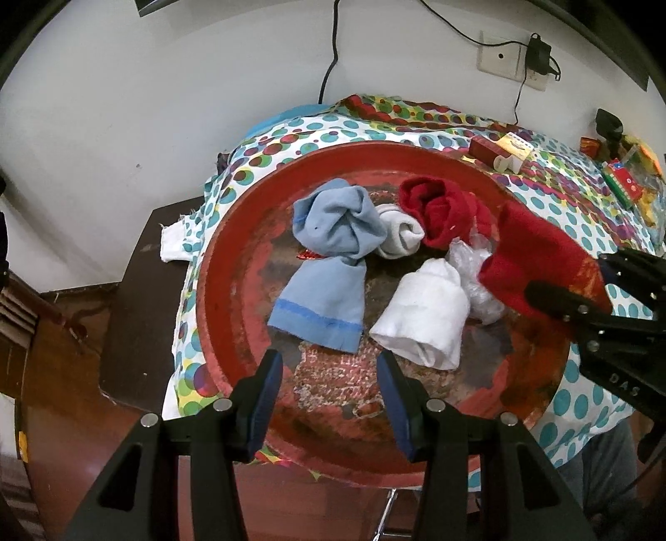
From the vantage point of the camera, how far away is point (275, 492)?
1.800ft

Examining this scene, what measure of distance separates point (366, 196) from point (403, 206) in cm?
4.6

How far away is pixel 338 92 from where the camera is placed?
35.1 cm

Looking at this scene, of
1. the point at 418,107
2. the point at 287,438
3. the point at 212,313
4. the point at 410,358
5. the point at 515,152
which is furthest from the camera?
the point at 418,107

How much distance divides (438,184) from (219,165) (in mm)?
400

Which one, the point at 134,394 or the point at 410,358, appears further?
the point at 134,394

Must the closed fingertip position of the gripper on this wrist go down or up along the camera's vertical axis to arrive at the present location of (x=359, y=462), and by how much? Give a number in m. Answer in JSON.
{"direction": "down", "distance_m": 0.072}

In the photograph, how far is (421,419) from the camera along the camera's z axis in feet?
0.231

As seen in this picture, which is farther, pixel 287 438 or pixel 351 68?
pixel 351 68

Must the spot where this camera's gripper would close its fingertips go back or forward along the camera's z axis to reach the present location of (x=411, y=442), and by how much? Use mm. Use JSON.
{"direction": "back", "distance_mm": 66}

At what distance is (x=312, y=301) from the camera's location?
0.572 feet

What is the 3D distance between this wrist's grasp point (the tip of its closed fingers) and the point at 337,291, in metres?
0.055

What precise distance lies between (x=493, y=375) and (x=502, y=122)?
19.84 inches

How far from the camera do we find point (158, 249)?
475mm

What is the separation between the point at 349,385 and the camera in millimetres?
177

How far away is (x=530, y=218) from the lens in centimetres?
11.2

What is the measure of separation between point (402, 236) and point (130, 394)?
1.616ft

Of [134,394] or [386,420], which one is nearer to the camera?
[386,420]

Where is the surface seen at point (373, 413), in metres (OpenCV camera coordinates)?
(0.032, 0.090, 0.165)

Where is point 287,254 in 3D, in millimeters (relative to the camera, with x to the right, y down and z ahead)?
(-39, -31, 240)

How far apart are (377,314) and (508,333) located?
12.0cm

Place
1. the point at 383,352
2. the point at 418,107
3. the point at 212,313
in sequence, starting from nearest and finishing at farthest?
the point at 383,352 → the point at 212,313 → the point at 418,107

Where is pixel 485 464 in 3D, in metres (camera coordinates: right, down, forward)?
(0.051, 0.058, 0.057)

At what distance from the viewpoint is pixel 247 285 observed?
0.228 m

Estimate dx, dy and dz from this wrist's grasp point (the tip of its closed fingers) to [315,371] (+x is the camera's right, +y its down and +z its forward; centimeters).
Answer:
(-1.0, 2.8, 5.4)

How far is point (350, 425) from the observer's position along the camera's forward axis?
16.2 cm

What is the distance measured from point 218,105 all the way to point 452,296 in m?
0.492
